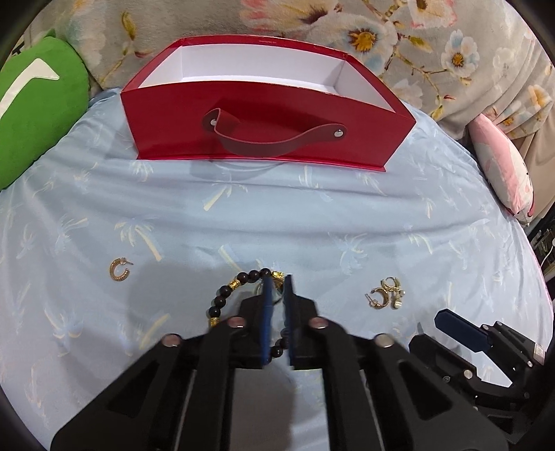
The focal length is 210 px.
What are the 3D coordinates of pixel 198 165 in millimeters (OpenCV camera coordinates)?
(-81, -62, 203)

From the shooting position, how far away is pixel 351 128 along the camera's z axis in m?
0.21

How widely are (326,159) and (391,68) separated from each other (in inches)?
15.86

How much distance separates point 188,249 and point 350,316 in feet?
0.42

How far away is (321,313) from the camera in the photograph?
0.453 ft

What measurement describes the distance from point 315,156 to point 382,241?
12.3cm

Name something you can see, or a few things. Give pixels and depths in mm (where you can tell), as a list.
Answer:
- green cushion (35,103)
- single gold hoop (119,271)
- red box (271,121): 191 mm

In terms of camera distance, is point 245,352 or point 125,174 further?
point 125,174

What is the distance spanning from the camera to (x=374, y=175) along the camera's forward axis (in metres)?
0.26

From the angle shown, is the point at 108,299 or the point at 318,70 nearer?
the point at 108,299

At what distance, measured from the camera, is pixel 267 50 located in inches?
11.62

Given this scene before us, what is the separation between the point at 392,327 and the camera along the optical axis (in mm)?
137

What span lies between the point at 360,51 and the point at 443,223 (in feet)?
1.30

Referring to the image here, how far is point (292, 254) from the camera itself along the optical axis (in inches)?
6.33

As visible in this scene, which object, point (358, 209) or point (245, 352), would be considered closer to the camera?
point (245, 352)

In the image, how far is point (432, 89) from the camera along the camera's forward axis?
1.280ft

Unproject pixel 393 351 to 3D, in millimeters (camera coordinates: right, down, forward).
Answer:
(41, 44, 57)

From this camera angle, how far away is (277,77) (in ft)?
1.15
